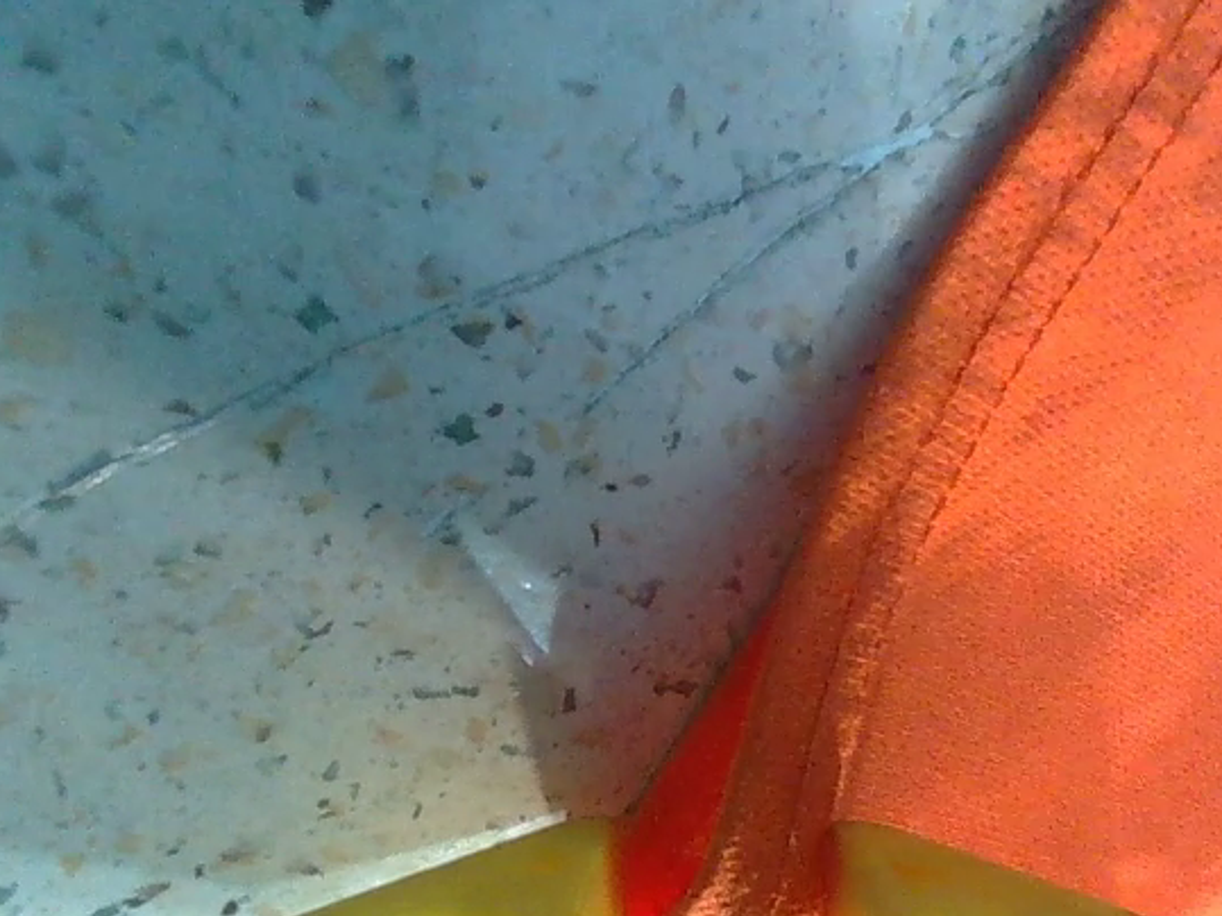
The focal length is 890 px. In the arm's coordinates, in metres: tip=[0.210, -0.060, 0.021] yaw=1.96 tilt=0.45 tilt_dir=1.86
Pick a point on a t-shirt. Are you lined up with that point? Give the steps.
T-shirt: at (1121, 522)
Spot straight below the gripper: (723, 867)
Gap right in the picture ≈ 0.056 m
Gap up in the picture ≈ 0.026 m
Picture right, in the arm's axes = (cos(yaw), sin(yaw)) = (cos(1.96), sin(1.96)) = (-0.379, 0.925)
Picture up, in the arm's axes = (-sin(yaw), cos(yaw)) = (-0.925, -0.379)
Move = gap right × picture right + gap up × picture up = 0.056 × (-0.379, 0.925) + 0.026 × (-0.925, -0.379) = (-0.045, 0.042) m
Goal = tip + move = (0.210, -0.060) + (-0.045, 0.042) = (0.165, -0.018) m
Length of the move = √((-0.045)² + 0.042²) = 0.062 m
Lined up (within 0.02 m)? 0.062 ≥ 0.02, so no
